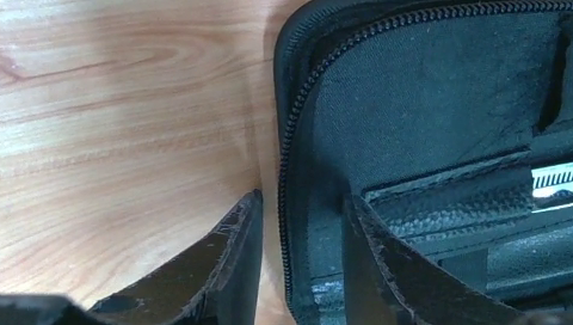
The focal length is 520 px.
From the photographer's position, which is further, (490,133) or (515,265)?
(515,265)

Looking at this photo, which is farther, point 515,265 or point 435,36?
point 515,265

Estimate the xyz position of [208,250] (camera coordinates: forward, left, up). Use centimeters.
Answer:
(9.9, 1.5, -1.7)

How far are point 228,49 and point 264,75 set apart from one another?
0.012 m

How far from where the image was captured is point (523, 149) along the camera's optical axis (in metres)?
0.157

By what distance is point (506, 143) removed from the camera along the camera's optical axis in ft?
0.508

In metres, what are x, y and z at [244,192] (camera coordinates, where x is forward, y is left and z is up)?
(0.150, 0.012, -0.009)

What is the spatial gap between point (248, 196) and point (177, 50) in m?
0.041

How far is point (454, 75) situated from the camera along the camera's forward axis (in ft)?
0.451

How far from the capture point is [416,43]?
13.0 centimetres

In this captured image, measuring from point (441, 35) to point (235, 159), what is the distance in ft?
0.209

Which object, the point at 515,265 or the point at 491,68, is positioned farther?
the point at 515,265

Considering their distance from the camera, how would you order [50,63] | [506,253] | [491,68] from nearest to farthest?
[50,63]
[491,68]
[506,253]

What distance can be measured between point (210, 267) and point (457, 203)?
9.8 centimetres

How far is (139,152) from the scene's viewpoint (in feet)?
0.444

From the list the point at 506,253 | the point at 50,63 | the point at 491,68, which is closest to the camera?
the point at 50,63

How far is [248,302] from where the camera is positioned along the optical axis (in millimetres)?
104

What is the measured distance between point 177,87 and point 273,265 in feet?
0.229

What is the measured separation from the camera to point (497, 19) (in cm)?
13.0

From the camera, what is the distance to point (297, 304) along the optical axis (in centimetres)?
16.8

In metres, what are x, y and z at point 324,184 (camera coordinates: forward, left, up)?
(0.150, -0.011, -0.006)

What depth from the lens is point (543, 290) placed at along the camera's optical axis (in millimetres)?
194

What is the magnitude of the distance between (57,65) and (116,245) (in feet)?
0.183
